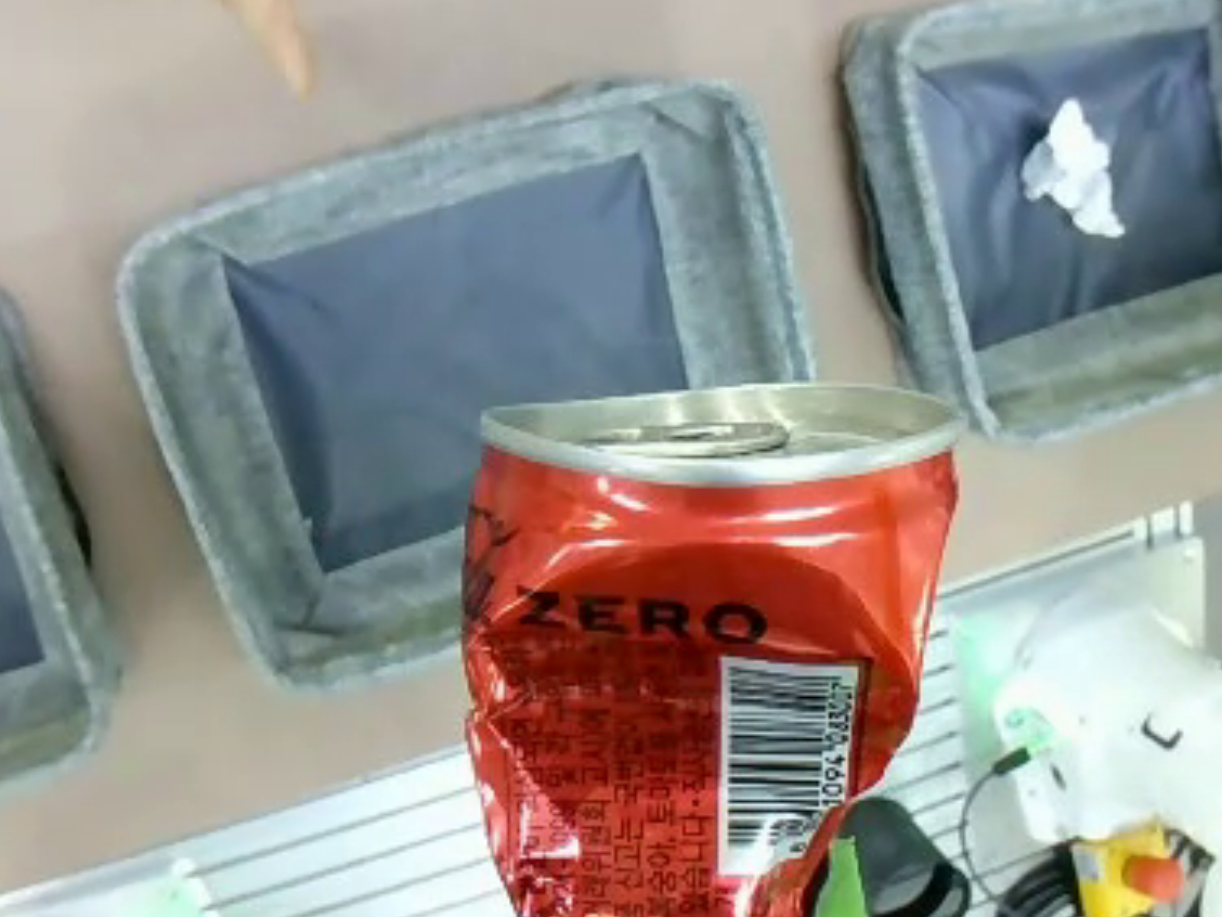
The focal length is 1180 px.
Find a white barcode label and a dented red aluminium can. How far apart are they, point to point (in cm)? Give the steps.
White barcode label: pixel (788, 713), depth: about 11.6 cm
Dented red aluminium can: pixel (700, 567), depth: about 11.1 cm
Offset in the image plane: about 1.7 cm
Depth offset = 11.6 - 11.1 = 0.5 cm
Straight-line distance = sqrt(offset in the image plane^2 + depth offset^2) = sqrt(1.7^2 + 0.5^2) = 1.8 cm
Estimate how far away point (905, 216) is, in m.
0.545
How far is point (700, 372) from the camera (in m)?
0.589
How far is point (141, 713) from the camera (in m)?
0.588
